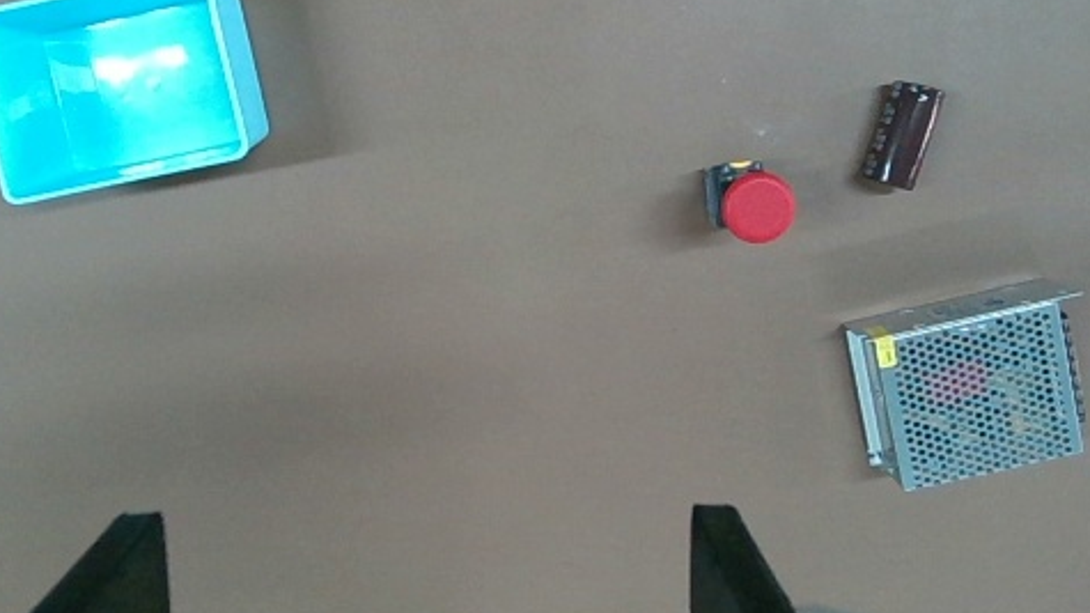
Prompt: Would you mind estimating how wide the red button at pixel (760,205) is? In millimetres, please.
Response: Around 38 millimetres.

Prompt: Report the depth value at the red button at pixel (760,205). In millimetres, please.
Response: Around 479 millimetres.

